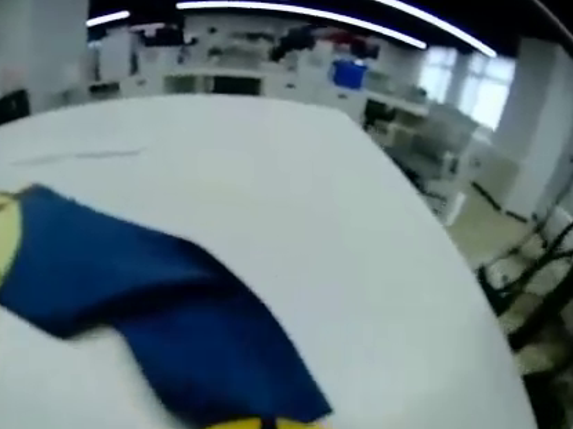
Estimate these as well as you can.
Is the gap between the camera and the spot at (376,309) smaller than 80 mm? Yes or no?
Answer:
no
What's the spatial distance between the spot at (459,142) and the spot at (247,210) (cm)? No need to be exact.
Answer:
Roughly 218 cm.
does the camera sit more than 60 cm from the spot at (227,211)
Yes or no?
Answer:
no
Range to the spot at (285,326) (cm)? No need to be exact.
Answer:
Close to 18 cm.
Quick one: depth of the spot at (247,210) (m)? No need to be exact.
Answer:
It's about 0.30 m away.
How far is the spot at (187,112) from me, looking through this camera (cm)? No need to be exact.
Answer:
Estimated at 67 cm.
